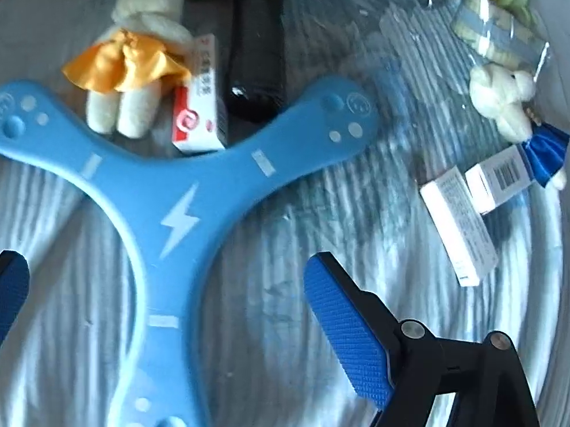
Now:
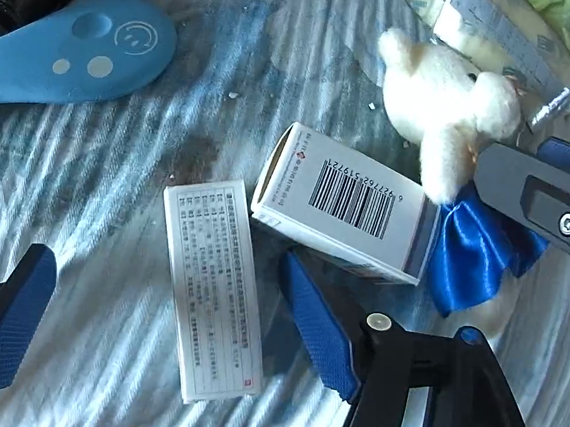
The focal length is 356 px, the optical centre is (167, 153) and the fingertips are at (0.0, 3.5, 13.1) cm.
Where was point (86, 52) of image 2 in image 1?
[342, 122]
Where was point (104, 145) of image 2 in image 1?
[372, 178]
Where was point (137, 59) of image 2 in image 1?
[369, 119]
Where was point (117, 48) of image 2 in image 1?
[355, 115]
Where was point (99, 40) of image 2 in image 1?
[343, 112]
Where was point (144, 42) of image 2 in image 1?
[365, 106]
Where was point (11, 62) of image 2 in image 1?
[299, 142]
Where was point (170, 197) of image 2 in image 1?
[433, 188]
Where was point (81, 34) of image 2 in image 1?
[331, 111]
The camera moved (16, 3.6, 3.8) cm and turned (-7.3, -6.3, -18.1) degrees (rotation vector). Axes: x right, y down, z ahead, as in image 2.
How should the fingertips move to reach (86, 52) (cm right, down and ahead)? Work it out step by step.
In image 1: (342, 122)
Lens distortion: too large to triangulate
Depth by eye ≈ 13.8 cm
Right of the camera ≈ -3.3 cm
Down from the camera ≈ -4.2 cm
From the fingertips = (right, down, depth) - fingertips = (-3.3, -4.2, 13.8) - (0.0, 3.5, 13.1) = (-3.3, -7.7, 0.7) cm
If I closed now, would that point be between the fingertips? no
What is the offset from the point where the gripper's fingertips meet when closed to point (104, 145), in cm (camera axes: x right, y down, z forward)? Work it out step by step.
In image 1: (372, 178)
Lens distortion: too large to triangulate
Depth by eye ≈ 13.8 cm
Right of the camera = (x - centre x) · depth / focal length = (104 - 167) · 13.8 / 356 = -2.4 cm
Down from the camera = (y - centre y) · depth / focal length = (145 - 153) · 13.8 / 356 = -0.3 cm
From the fingertips = (right, down, depth) - fingertips = (-2.4, -0.3, 13.8) - (0.0, 3.5, 13.1) = (-2.4, -3.8, 0.7) cm
If I closed now, would that point be between the fingertips? no
